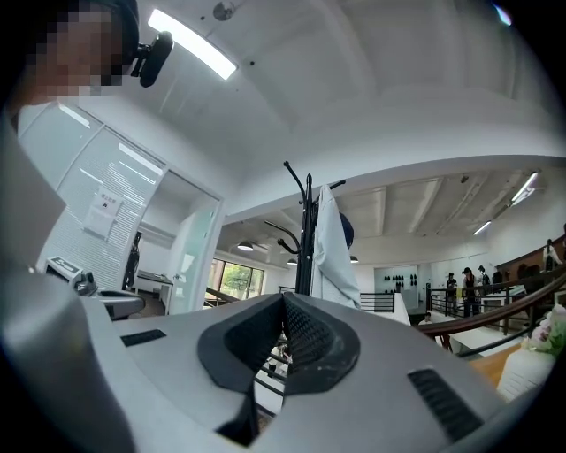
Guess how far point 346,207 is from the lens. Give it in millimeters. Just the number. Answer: 3786
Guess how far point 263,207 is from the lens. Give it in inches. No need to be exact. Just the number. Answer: 67
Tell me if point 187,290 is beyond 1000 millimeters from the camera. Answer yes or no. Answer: yes
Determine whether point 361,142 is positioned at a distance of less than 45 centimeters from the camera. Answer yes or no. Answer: no
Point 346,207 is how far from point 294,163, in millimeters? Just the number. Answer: 2806
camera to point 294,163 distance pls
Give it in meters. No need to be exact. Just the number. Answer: 1.60
